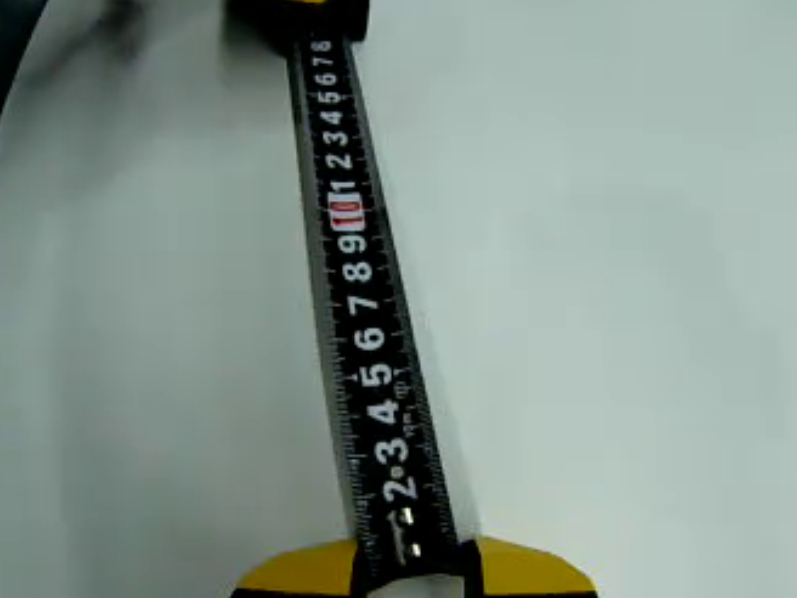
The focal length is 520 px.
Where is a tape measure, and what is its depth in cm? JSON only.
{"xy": [380, 419], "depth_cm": 11.8}
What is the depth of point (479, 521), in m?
0.126
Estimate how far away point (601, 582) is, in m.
0.118
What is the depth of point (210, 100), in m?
0.180
